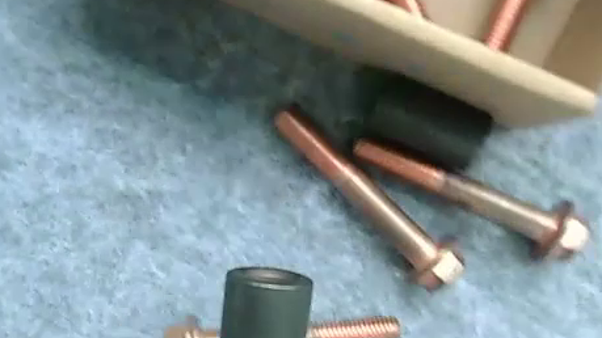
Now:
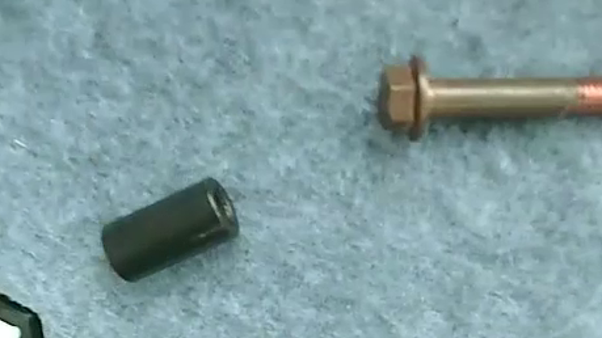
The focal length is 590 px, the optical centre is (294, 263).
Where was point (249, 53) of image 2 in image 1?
[69, 313]
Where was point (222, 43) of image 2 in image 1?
[47, 307]
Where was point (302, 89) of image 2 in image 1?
[112, 337]
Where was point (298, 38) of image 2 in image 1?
[106, 301]
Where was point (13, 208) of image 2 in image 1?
out of view
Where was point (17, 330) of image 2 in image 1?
out of view
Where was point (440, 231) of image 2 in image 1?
out of view
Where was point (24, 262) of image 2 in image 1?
out of view
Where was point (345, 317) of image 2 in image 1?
out of view
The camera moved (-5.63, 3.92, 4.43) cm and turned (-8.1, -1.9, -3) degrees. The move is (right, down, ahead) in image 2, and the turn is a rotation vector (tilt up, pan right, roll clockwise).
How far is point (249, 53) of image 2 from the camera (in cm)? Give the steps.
Same point in image 1: (69, 313)
Lens distortion: small
With the camera's turn undone = (69, 313) rotated by (8.1, 1.9, 3) degrees = (91, 218)
Shift in y = 218 − 53 = 165 px
Pixels from centre = 218 − 263 = -45 px
Depth = (focal length × move down − pixels from centre × move ahead) ÷ shift = (590 × 3.92 − (-45) × 4.43) ÷ 165 = (2312.8 − (-199.35)) ÷ 165 = 2512.15 ÷ 165 = 15.2 cm
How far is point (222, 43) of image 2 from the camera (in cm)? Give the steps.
Same point in image 1: (47, 307)
Lens distortion: small
With the camera's turn undone = (47, 307) rotated by (8.1, 1.9, 3) degrees = (70, 211)
Shift in y = 211 − 43 = 168 px
Pixels from centre = 211 − 263 = -52 px
Depth = (focal length × move down − pixels from centre × move ahead) ÷ shift = (590 × 3.92 − (-52) × 4.43) ÷ 168 = (2312.8 − (-230.36)) ÷ 168 = 2543.16 ÷ 168 = 15.1 cm
